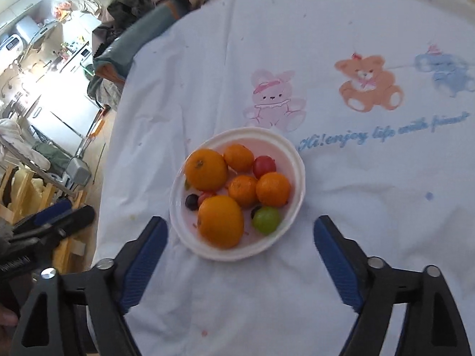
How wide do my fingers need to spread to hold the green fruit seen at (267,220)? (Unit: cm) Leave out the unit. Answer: 3
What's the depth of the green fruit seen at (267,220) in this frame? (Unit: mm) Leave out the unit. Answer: 241
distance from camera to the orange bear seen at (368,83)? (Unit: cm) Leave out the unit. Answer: 29
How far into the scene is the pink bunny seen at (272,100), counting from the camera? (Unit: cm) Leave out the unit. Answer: 37
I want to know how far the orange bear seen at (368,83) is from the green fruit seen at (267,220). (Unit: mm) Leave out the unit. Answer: 263
